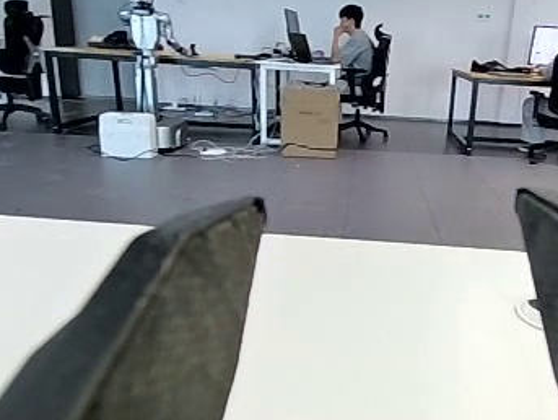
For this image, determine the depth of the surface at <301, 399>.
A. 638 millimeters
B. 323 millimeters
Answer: B.
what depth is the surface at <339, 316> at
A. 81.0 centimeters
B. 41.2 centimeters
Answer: B.
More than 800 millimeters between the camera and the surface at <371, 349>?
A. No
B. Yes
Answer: A.
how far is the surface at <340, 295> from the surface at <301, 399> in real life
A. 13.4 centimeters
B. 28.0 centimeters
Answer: A.
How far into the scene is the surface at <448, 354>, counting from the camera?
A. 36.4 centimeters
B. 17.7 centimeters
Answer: A.
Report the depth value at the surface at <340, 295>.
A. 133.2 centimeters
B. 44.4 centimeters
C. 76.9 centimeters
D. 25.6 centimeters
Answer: B.
